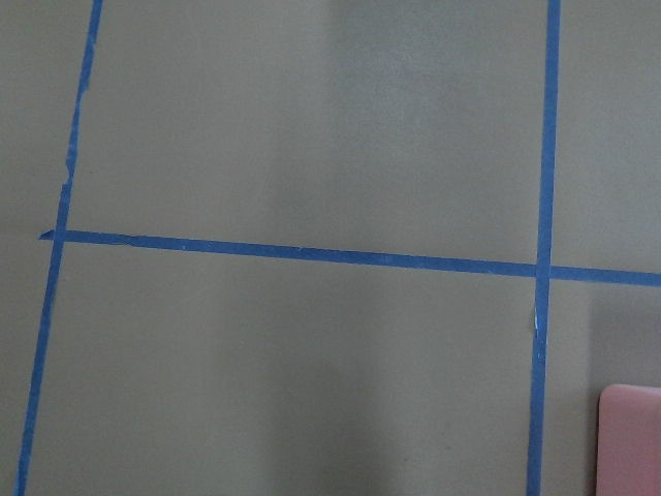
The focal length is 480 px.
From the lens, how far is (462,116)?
38.4 centimetres

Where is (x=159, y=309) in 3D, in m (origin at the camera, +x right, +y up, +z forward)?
(-0.140, -0.051, 0.389)

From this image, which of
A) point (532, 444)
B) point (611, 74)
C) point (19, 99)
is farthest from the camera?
point (19, 99)

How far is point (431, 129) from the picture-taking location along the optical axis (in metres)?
0.39

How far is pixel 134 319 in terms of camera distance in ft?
1.28

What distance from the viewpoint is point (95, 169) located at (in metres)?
0.41

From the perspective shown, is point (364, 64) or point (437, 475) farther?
point (364, 64)

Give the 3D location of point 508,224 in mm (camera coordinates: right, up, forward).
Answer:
(137, 17, 369)

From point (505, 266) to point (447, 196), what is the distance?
69 millimetres

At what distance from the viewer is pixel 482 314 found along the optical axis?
0.36m

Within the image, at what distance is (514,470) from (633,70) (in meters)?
0.32

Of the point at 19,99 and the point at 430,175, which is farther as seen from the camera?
the point at 19,99

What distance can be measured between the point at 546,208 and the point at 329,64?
21.0 cm

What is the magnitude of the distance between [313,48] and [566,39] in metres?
0.20

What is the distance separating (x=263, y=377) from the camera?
1.226 ft

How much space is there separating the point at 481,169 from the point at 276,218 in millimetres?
168

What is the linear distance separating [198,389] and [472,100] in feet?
1.04

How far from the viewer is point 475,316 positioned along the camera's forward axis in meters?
0.36

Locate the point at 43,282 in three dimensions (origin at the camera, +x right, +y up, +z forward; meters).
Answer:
(-0.243, -0.031, 0.402)

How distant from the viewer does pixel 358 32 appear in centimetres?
40.2

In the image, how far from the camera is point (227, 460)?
0.37 meters

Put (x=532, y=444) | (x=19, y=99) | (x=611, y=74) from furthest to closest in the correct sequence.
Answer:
(x=19, y=99)
(x=611, y=74)
(x=532, y=444)

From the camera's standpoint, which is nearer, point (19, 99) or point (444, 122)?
point (444, 122)
